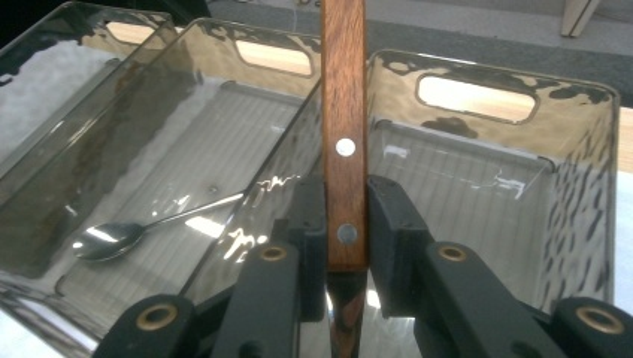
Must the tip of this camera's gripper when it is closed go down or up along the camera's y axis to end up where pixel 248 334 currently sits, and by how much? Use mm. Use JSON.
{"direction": "down", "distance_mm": 17}

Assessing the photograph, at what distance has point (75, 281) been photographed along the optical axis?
0.258 m

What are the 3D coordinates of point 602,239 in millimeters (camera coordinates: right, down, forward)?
(137, 29, 154)

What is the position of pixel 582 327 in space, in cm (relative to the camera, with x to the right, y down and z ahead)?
(4.3, 2.4, 5.2)

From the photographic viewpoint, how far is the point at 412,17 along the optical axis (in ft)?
5.002

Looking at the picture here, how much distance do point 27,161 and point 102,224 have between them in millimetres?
68

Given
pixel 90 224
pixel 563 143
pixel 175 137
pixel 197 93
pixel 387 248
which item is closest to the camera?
pixel 387 248

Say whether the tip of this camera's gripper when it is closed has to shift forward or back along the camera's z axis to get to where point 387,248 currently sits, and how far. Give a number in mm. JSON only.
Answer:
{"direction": "back", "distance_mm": 38}

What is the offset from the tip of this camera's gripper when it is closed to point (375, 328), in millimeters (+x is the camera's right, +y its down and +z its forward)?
(30, 92, 100)

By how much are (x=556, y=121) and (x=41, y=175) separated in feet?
1.204

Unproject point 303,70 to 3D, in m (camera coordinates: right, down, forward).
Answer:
(-0.011, -0.101, 0.303)

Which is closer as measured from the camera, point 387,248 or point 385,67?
point 387,248

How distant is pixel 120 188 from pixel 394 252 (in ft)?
0.949

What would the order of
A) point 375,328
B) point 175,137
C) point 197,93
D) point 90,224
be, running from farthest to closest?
point 197,93, point 175,137, point 90,224, point 375,328

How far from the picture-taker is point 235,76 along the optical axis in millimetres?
356

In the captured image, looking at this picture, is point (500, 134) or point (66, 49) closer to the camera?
point (500, 134)

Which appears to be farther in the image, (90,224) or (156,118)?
(156,118)

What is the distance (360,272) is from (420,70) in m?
0.203

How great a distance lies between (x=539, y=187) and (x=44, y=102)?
506 mm

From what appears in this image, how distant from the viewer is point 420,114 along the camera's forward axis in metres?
0.282

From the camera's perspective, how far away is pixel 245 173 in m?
0.294

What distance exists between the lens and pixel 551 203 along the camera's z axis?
0.236 meters

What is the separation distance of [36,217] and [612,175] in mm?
359

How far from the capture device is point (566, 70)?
1224mm

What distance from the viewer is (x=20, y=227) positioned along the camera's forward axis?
224 mm

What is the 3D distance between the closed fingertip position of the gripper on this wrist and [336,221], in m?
0.025

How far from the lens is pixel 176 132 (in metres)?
0.331
